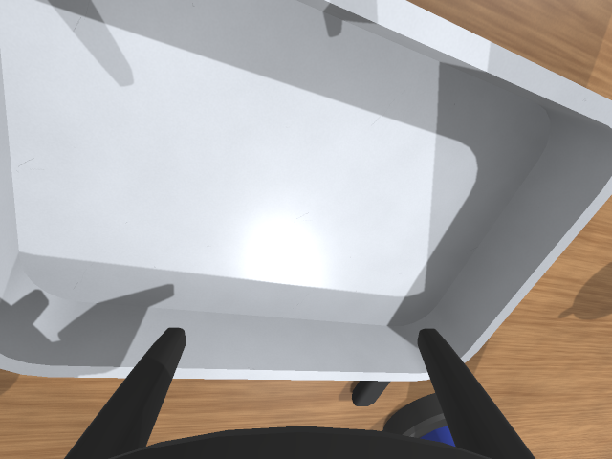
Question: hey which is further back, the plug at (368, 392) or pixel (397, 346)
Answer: the plug at (368, 392)

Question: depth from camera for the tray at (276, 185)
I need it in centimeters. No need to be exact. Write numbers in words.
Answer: fifteen centimetres

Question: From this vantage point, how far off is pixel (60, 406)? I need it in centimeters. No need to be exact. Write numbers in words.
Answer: twenty centimetres

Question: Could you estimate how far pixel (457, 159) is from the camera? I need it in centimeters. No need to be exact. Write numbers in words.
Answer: sixteen centimetres

